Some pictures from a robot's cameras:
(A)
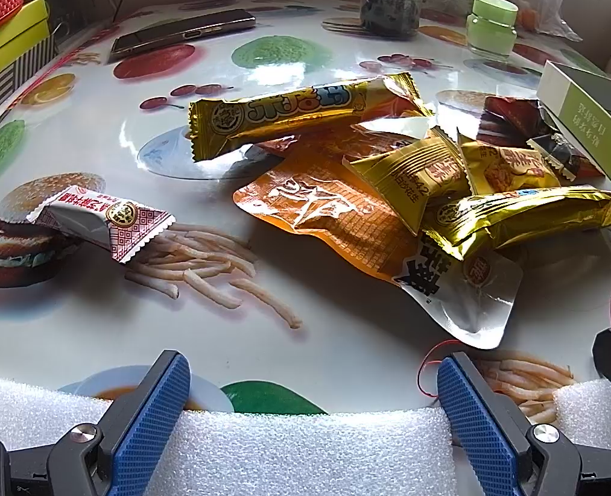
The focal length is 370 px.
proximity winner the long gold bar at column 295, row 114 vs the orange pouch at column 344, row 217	the orange pouch
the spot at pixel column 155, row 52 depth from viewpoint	12.6 inches
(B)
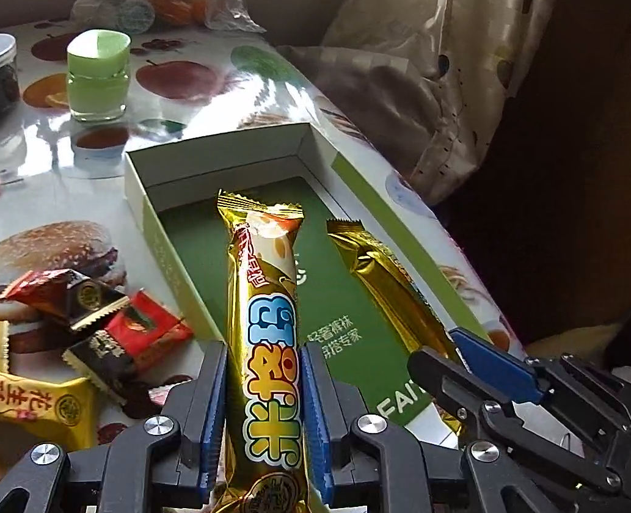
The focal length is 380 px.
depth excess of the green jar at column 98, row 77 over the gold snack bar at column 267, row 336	4.4 inches
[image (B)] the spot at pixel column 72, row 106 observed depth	9.3 inches
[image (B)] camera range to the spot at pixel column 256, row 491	3.4 inches
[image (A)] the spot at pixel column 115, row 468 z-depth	2.4 inches
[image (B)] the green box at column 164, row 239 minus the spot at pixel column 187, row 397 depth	3.4 inches
